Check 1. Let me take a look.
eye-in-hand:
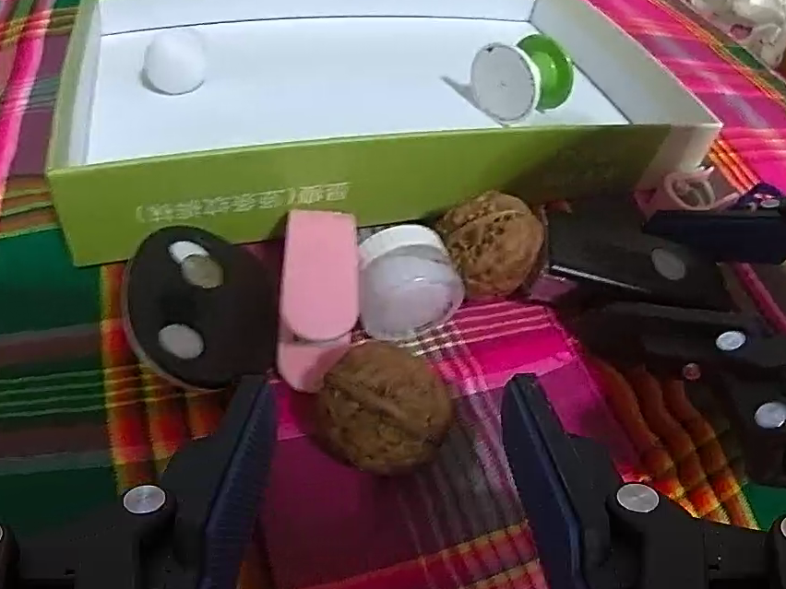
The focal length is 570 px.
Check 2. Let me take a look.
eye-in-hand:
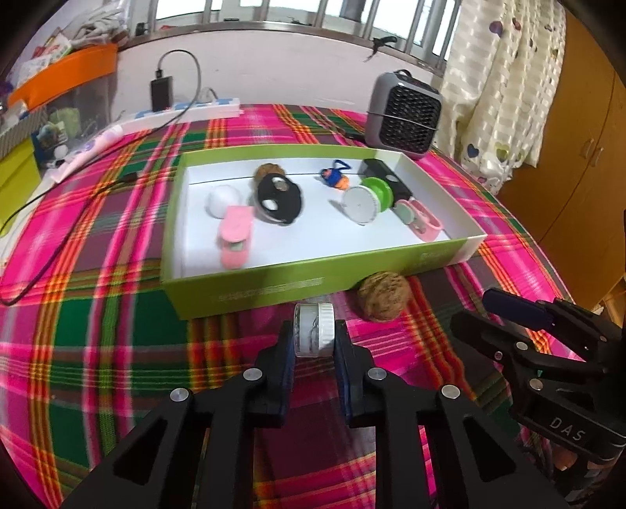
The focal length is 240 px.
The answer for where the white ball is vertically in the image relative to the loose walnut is up.
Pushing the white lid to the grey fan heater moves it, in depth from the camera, farther
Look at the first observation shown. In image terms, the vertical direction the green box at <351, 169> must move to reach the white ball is up.
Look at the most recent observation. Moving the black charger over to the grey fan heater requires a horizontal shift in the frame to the right.
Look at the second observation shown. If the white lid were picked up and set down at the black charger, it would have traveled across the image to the left.
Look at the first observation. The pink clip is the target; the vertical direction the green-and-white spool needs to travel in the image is down.
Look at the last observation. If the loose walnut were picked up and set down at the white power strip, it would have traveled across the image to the left.
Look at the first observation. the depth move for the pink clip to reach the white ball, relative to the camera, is farther
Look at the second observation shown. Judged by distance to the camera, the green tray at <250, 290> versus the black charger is closer.
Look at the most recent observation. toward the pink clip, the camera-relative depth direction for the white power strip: closer
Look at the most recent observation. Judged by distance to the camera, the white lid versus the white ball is closer.
